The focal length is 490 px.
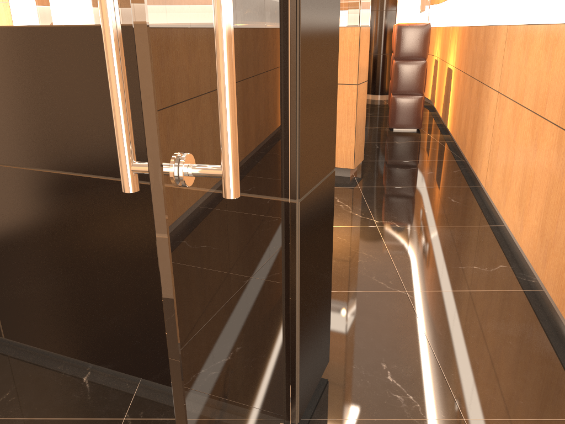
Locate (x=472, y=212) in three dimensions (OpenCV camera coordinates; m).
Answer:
(1.57, 0.00, 4.05)

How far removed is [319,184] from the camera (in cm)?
169

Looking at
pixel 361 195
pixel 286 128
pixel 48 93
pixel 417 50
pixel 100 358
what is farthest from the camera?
pixel 417 50

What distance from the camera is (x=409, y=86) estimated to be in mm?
7025

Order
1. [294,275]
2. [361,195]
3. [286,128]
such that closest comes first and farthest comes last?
[286,128]
[294,275]
[361,195]

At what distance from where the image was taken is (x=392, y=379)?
6.99 feet

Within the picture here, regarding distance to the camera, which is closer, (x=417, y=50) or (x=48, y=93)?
(x=48, y=93)

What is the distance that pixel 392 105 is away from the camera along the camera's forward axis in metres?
7.17

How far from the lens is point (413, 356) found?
7.47ft

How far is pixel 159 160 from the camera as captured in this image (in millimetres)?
603

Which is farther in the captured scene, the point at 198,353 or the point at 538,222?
the point at 538,222

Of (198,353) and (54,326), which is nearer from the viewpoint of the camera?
(198,353)

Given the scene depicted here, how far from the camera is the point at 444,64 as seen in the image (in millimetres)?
7765

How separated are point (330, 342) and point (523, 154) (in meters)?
1.88

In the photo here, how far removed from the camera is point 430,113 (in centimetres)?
876

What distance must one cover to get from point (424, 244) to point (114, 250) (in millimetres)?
2277

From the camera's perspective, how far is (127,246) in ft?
6.06

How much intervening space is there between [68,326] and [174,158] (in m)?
1.79

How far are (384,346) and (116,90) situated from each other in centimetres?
202

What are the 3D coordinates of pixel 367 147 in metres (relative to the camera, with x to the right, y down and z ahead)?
(1.09, -0.83, 6.28)

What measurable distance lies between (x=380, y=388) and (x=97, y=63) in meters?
1.68

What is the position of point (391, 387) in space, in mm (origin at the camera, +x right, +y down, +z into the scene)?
(464, 748, 2082)

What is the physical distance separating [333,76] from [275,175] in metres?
0.59
